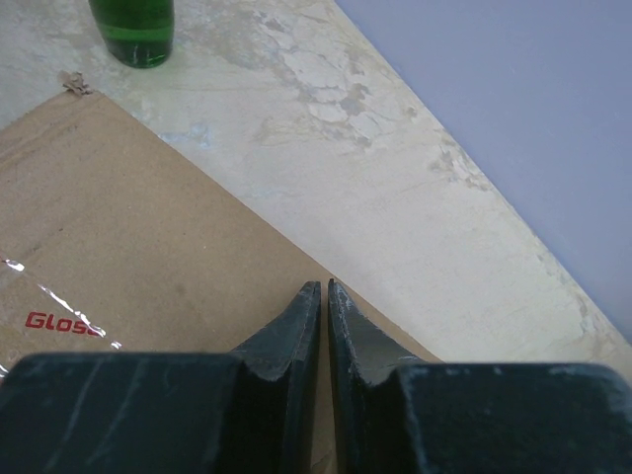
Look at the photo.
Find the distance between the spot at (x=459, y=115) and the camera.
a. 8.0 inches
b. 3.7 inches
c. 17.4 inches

c

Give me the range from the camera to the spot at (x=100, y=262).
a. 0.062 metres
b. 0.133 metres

b

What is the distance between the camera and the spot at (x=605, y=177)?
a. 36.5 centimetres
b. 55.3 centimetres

a

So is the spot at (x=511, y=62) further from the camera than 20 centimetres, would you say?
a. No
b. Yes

b

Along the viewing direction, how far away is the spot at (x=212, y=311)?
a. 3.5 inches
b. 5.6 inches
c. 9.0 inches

b

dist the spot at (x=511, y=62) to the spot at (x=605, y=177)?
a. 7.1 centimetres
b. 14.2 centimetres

b

